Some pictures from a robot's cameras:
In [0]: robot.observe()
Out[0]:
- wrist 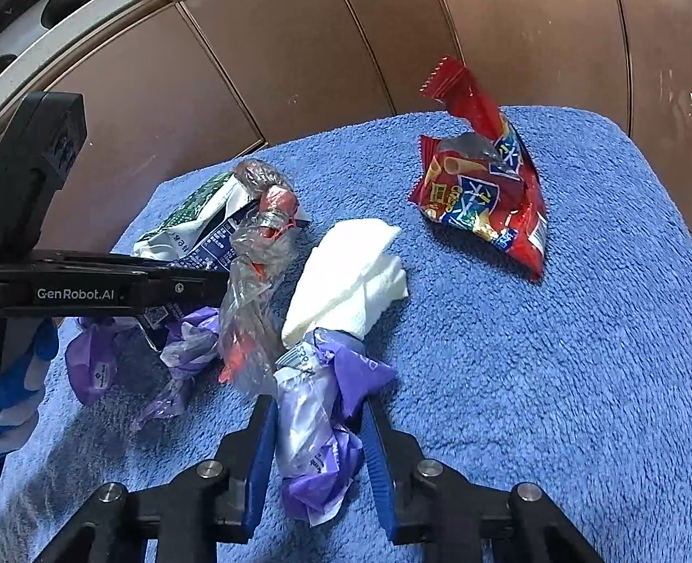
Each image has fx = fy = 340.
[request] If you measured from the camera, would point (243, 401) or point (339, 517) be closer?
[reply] point (339, 517)
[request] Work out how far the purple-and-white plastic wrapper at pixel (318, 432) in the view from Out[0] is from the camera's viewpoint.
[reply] 0.100 m
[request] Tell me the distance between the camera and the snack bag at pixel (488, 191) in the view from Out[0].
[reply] 0.137 m
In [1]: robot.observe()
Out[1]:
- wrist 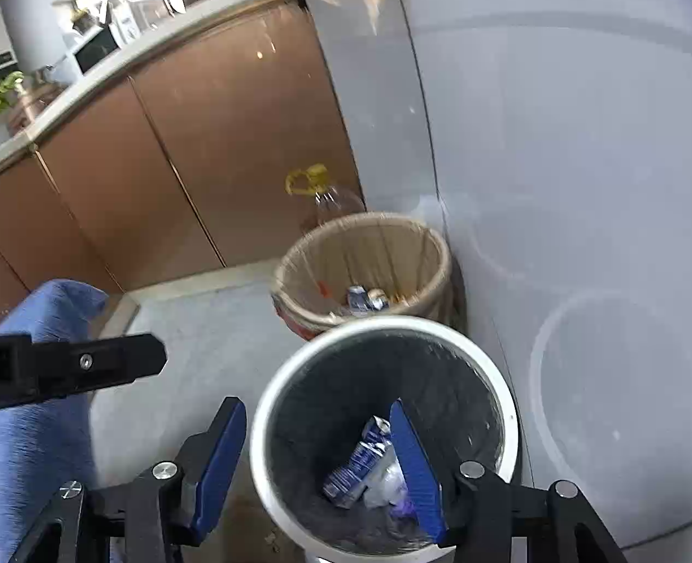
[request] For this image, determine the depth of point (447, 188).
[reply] 0.510 m
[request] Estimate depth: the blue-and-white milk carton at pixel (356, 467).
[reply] 0.382 m
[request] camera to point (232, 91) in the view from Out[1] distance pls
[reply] 0.638 m
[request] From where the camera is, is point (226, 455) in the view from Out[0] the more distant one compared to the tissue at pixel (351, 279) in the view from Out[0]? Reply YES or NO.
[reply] NO
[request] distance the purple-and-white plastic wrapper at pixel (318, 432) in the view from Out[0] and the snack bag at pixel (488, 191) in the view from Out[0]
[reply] 0.120 m
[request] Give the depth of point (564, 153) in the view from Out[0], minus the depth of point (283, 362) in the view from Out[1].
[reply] -0.583 m
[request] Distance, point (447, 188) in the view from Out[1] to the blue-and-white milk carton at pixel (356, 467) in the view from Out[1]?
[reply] 0.432 m
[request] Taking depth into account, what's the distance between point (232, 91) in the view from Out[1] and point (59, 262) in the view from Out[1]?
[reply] 0.725 m
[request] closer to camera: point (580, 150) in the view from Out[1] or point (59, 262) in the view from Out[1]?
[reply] point (580, 150) in the view from Out[1]
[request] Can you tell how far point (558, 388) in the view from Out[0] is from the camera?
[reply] 0.102 m
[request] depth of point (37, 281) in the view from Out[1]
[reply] 0.665 m
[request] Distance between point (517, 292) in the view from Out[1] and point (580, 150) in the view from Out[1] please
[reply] 0.167 m
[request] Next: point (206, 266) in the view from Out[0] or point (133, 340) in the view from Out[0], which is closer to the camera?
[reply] point (206, 266) in the view from Out[0]
